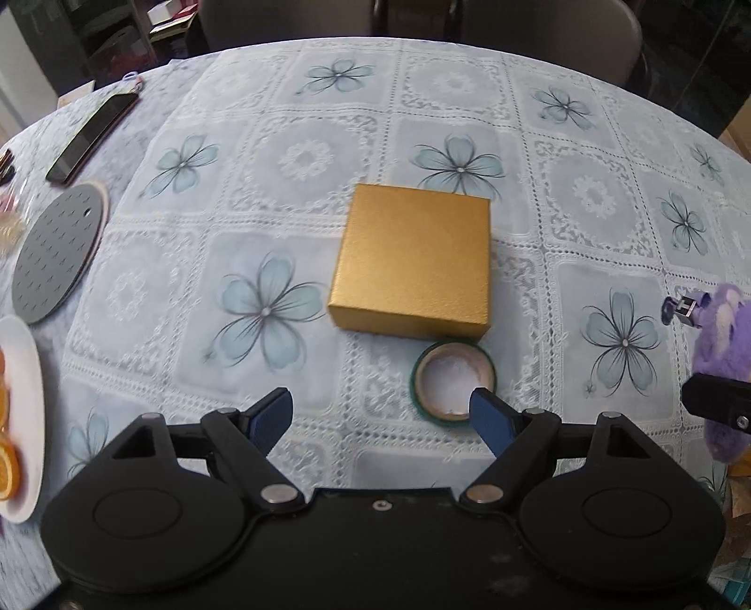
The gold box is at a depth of 185 mm.
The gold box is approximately 82 mm in width.
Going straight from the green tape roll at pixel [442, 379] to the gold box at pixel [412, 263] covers 69 mm.
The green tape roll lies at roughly 198 mm from the camera.
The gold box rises 36 mm from the table.
